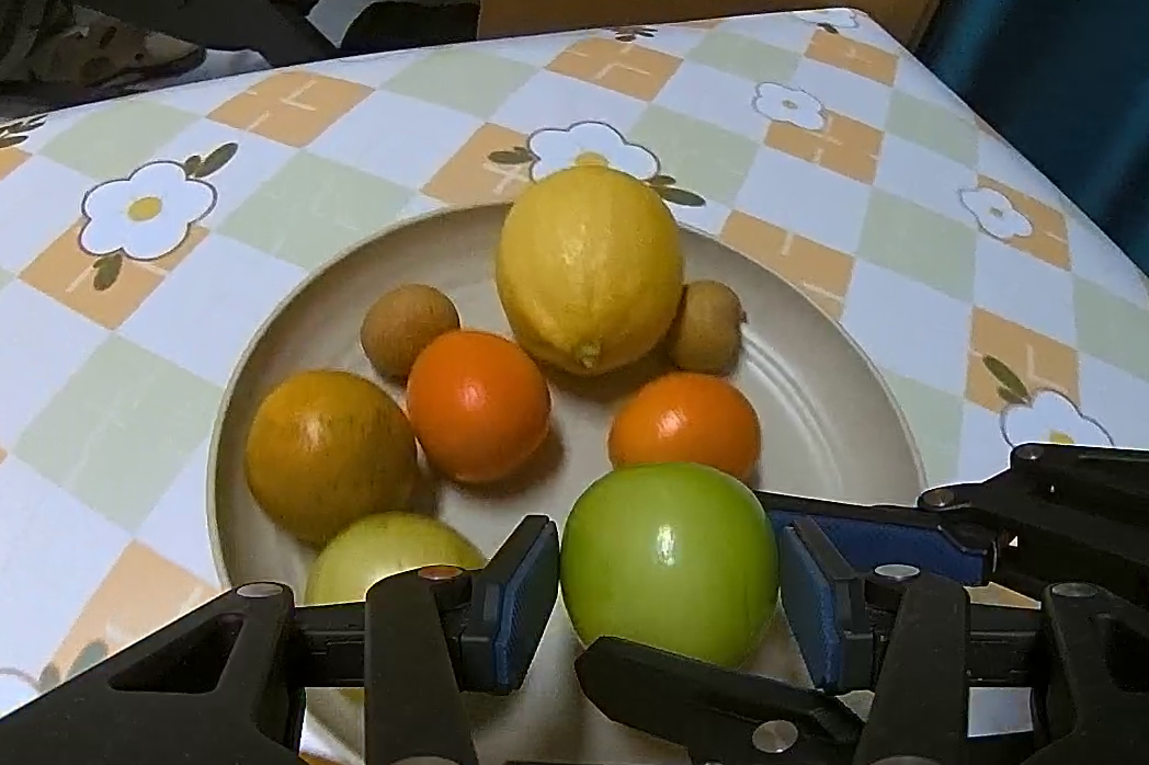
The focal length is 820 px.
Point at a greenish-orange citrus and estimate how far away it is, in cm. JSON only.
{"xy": [329, 455], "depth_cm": 17.5}
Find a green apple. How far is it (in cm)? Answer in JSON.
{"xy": [669, 562], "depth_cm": 14.5}
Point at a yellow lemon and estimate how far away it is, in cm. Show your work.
Location: (589, 269)
Opposite edges: (552, 171), (630, 367)
Size in pixels = √((630 - 552)² + (367 - 171)²) = 211 px
Actual size ≈ 6.1 cm
Distance = focal length × actual size / size in pixels = 820 × 6.1 / 211 = 23.7 cm
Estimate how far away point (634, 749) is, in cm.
18.3
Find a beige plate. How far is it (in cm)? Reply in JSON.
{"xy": [828, 360], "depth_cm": 26.1}
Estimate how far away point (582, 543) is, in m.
0.154
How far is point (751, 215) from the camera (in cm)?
33.3
